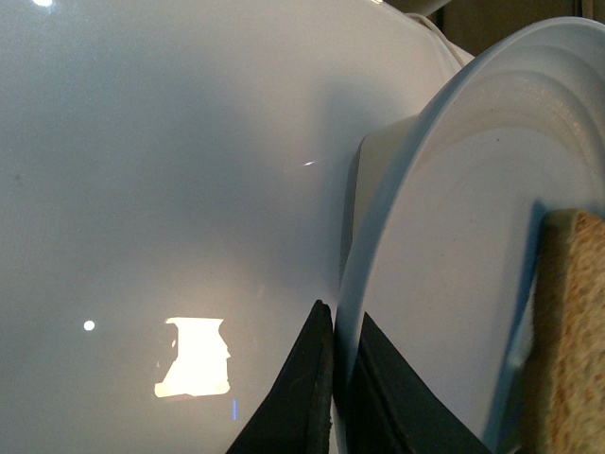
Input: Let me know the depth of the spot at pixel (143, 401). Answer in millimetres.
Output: Approximately 342 millimetres.
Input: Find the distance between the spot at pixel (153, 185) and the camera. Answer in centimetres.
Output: Approximately 36.2 centimetres.
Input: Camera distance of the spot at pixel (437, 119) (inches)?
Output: Approximately 3.4 inches.
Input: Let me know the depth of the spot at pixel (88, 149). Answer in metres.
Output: Approximately 0.335 metres.
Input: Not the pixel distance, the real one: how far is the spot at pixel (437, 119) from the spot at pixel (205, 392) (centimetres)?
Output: Approximately 36.3 centimetres.
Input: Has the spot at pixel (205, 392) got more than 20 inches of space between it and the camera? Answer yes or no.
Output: No.
